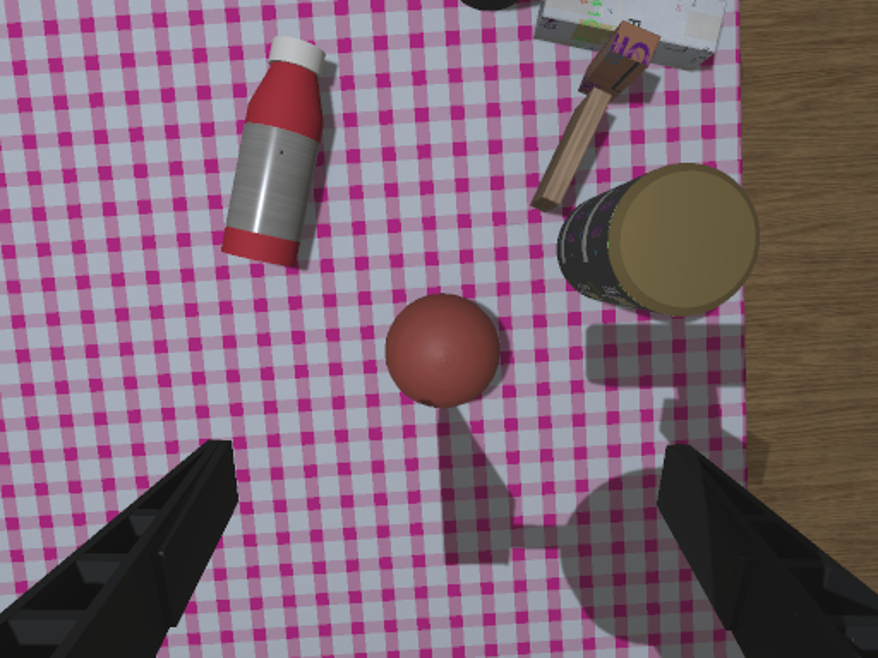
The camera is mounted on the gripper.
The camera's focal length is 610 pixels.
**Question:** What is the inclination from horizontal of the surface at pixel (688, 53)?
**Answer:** 88 deg.

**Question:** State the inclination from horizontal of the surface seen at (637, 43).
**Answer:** 0 deg.

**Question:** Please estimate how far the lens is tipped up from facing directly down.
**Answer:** 6 deg.

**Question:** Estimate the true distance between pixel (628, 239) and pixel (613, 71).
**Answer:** 11.8cm.

